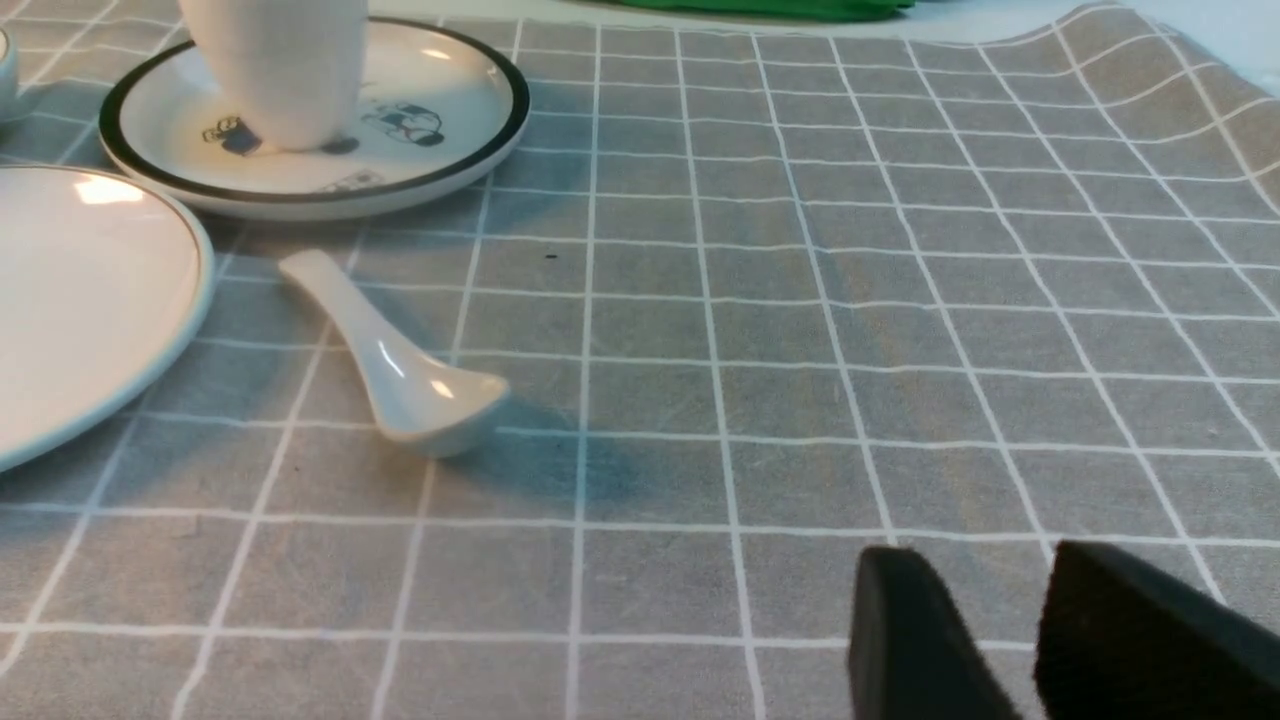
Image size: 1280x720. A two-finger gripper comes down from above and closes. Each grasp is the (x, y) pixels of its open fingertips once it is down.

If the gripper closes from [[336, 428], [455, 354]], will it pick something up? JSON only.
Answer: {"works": true}

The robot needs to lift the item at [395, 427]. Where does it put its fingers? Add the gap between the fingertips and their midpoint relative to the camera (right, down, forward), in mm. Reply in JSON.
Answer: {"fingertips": [[319, 398], [460, 344]], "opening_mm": 53, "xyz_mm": [-94, -2, 321]}

